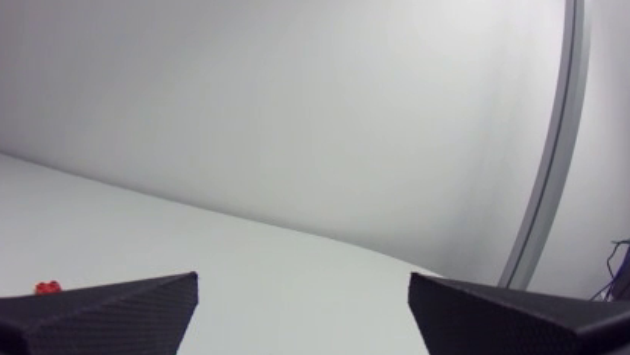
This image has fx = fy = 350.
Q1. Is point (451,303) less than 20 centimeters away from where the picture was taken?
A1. yes

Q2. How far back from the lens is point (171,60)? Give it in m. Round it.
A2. 0.72 meters

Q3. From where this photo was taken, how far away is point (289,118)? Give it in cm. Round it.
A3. 77 centimeters

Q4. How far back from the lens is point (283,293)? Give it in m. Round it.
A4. 0.49 meters

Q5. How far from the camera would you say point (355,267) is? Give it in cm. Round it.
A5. 66 centimeters

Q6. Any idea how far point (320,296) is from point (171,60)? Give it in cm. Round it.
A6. 61 centimeters

